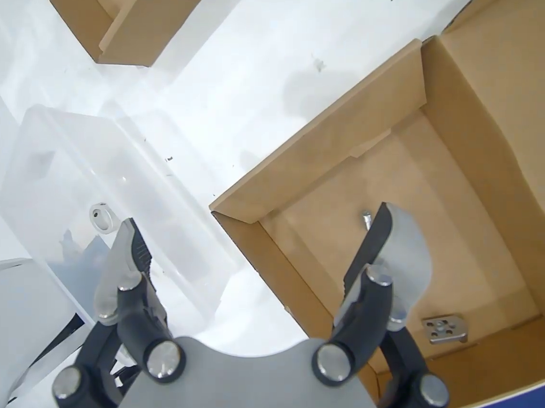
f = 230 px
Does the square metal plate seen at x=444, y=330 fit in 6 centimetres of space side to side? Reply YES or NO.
YES

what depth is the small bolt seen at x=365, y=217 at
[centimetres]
~24.3 centimetres

